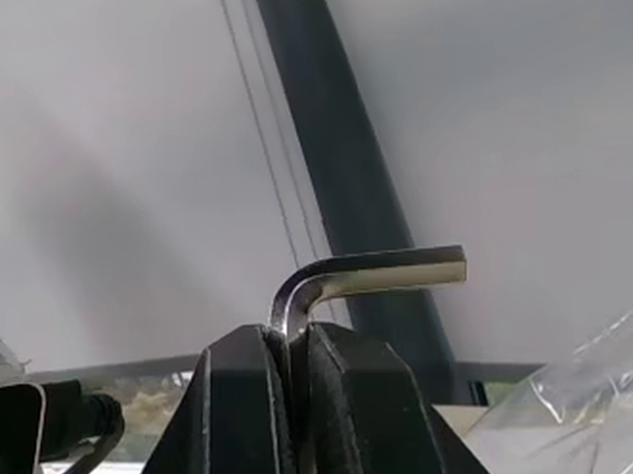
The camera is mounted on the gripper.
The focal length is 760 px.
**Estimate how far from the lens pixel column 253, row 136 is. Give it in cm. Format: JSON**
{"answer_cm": 89.5}

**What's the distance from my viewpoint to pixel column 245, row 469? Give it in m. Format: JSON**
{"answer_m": 0.064}

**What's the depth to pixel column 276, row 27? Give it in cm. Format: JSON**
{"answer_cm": 83.2}

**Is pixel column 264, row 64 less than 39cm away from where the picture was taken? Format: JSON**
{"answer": false}

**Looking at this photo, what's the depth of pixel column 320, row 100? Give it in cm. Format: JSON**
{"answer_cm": 82.6}

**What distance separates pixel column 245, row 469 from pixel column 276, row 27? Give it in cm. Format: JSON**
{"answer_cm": 80.6}

